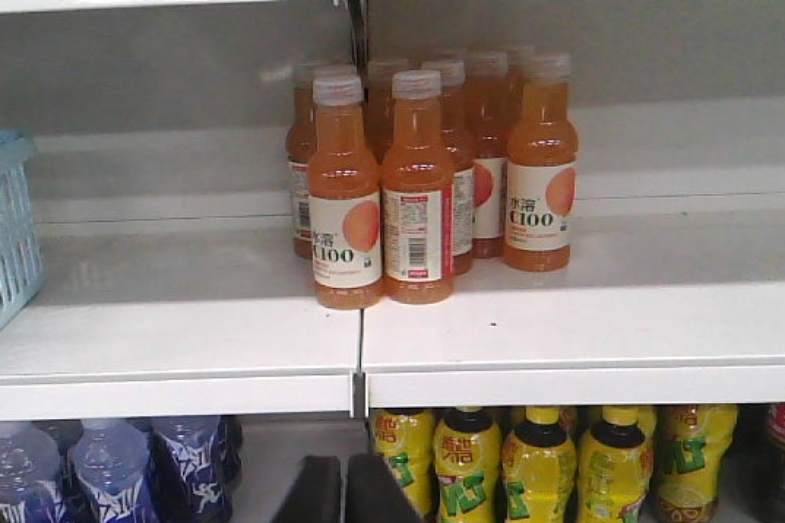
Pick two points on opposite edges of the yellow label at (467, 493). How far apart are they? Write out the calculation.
Actual span ≈ 5.2 cm
Edge pixels: (440, 493), (493, 493)
Apparent span = 493 − 440 = 53 px
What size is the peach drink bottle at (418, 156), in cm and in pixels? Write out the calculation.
Actual span ≈ 19.7 cm
Edge pixels: (418, 70), (418, 303)
Apparent span = 303 − 70 = 233 px
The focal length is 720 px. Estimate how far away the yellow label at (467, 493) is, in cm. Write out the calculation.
Depth = focal length × actual span / apparent span = 720 × 5.2 / 53 = 70.6 cm
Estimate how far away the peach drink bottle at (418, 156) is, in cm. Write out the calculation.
Depth = focal length × actual span / apparent span = 720 × 19.7 / 233 = 60.9 cm
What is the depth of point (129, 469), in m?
0.703
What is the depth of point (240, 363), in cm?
57.9
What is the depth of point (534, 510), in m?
0.687
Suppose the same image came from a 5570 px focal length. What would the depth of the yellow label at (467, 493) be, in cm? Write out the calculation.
Depth = focal length × actual span / apparent span = 5570 × 5.2 / 53 = 546.5 cm
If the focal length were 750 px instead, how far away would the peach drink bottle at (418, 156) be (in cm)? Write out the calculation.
Depth = focal length × actual span / apparent span = 750 × 19.7 / 233 = 63.4 cm
